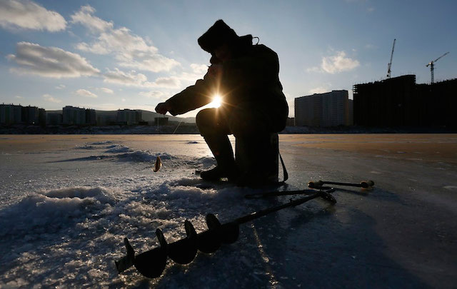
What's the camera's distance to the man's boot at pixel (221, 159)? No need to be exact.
About 2.3 metres.
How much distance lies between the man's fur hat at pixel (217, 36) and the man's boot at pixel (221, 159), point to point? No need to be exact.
About 1.0 metres.
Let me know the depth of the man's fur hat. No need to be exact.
About 2.0 metres.
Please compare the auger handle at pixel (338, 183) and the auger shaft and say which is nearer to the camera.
The auger shaft.
